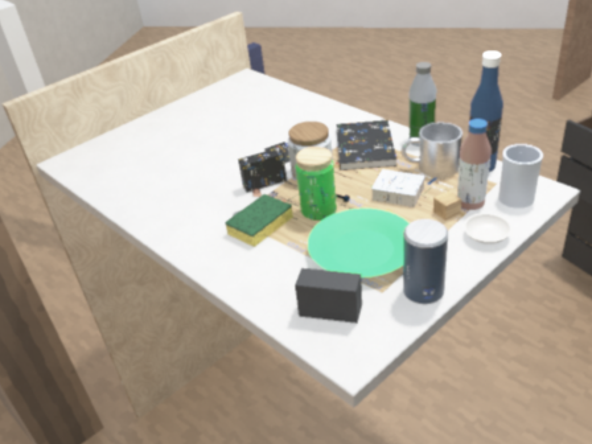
If I'm looking through this camera, how far away is the book near (365,144)?
A: 134.9 cm B: 189.3 cm C: 96.1 cm D: 265.6 cm
A
So how far is the box near (329,295) from the book near (365,144)?
A: 50.5 cm B: 101.8 cm C: 205.4 cm D: 414.3 cm
A
How far is the spot at (246,225) from the bottle near (473,167)?
A: 60.7 cm B: 89.2 cm C: 41.3 cm
C
